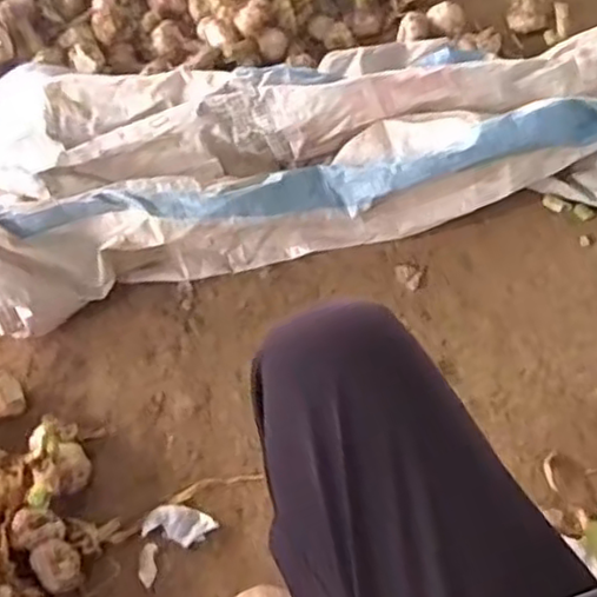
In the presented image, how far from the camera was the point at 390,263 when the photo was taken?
997 mm

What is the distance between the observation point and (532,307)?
0.921 metres

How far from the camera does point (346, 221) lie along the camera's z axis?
0.980 metres

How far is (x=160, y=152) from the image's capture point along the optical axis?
1.019 m

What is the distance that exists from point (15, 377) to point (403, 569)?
2.135ft

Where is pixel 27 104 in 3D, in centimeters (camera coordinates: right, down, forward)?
(-34.8, -25.1, 102.5)

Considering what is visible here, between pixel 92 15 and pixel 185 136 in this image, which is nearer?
pixel 185 136

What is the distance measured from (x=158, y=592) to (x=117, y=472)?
142 millimetres

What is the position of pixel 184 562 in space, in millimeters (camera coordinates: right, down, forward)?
(-114, 265, 792)

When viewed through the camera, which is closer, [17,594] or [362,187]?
[17,594]

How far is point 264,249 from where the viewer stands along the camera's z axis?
3.348 feet

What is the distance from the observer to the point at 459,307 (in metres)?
0.940

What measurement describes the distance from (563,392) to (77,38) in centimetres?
91.9

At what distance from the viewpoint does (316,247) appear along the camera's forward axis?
1.018 metres

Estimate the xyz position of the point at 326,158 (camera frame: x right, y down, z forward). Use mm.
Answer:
(39, -189, 1042)

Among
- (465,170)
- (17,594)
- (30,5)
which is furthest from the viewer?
(30,5)

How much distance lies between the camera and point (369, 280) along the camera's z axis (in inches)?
38.78

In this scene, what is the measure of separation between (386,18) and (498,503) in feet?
3.390

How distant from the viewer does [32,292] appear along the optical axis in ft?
2.975

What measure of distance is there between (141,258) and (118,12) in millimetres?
486

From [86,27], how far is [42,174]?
0.371 metres

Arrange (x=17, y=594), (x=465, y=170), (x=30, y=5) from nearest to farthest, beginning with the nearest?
(x=17, y=594), (x=465, y=170), (x=30, y=5)
